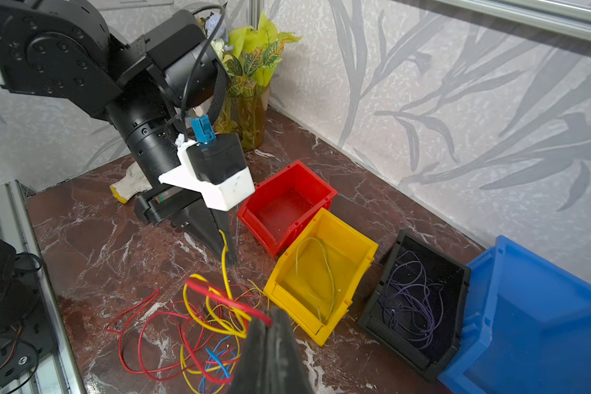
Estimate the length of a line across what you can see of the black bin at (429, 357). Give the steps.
Physical size ~ 18.1 cm
Edges: (394, 351), (448, 256)
Size in pixels = sqrt((448 - 394)**2 + (351 - 256)**2) = 109 px
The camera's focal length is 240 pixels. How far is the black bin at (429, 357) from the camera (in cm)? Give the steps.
Depth = focal length * physical size / size in pixels = 240 * 18.1 / 109 = 39.9 cm
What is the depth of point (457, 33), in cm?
44.6
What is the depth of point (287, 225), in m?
0.536
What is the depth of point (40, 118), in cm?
53.9
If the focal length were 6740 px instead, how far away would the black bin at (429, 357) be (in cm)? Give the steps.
Depth = focal length * physical size / size in pixels = 6740 * 18.1 / 109 = 1119.2 cm
